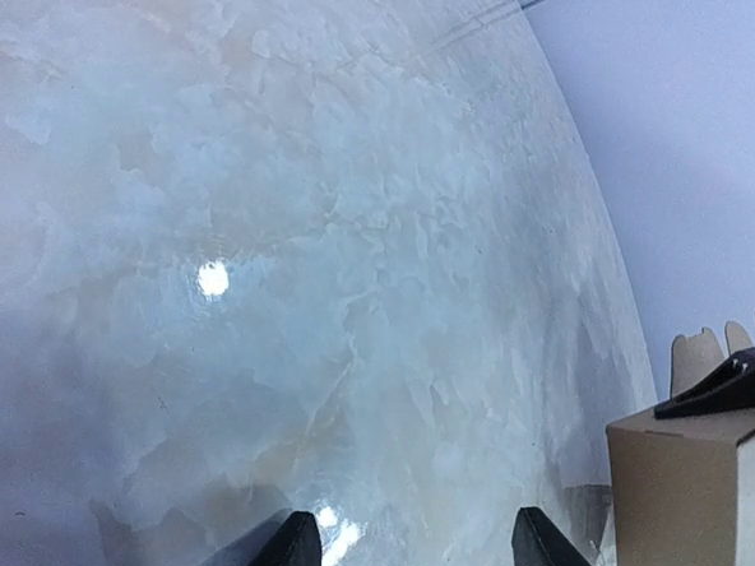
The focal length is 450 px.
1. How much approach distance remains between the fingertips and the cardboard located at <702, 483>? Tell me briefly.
Estimated 6.2 centimetres.
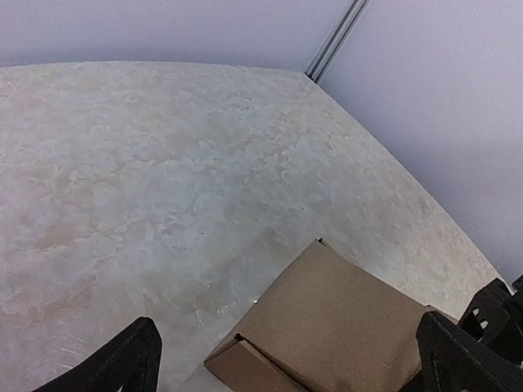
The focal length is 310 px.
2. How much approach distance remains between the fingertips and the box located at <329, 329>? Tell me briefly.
Estimated 5.0 centimetres.
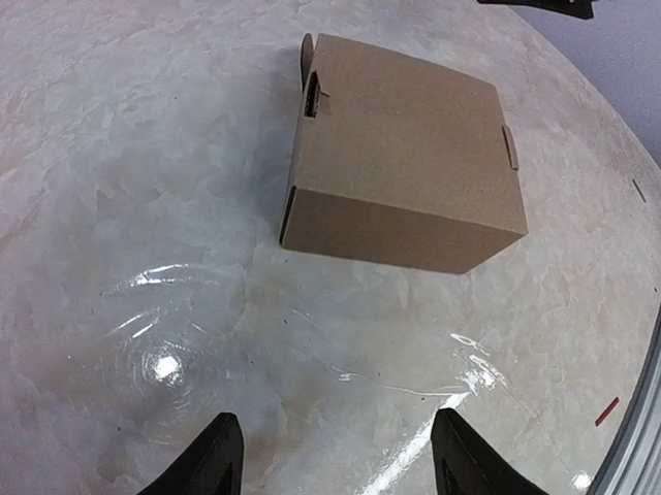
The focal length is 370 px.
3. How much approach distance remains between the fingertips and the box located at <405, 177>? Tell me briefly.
Estimated 8.6 centimetres.
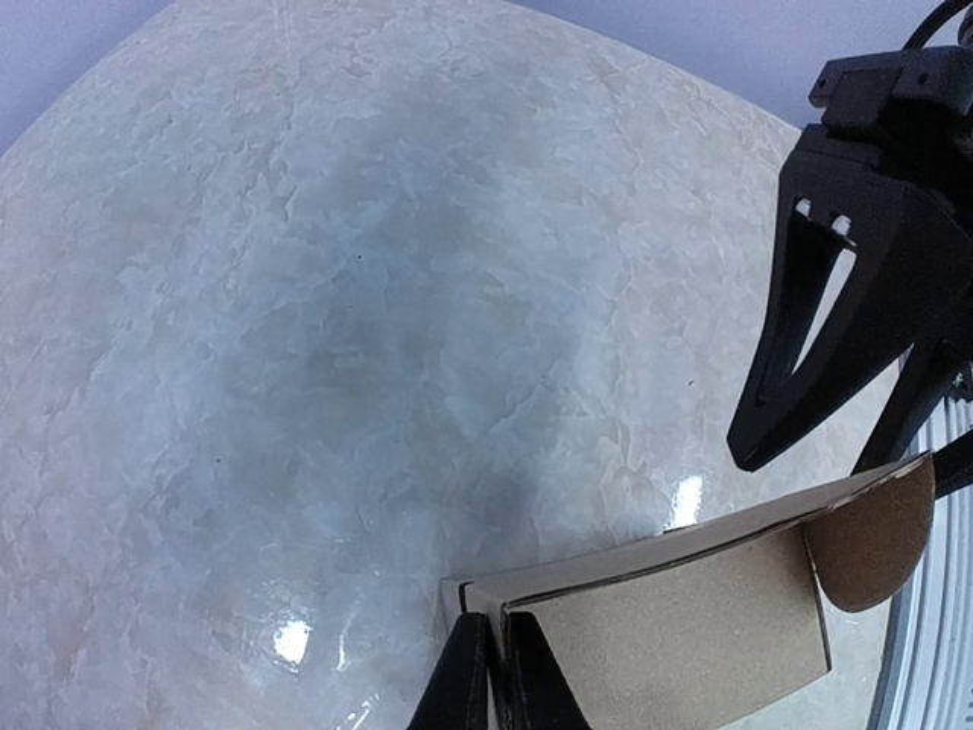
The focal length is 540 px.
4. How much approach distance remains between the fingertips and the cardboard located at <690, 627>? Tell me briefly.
Estimated 2.2 centimetres.
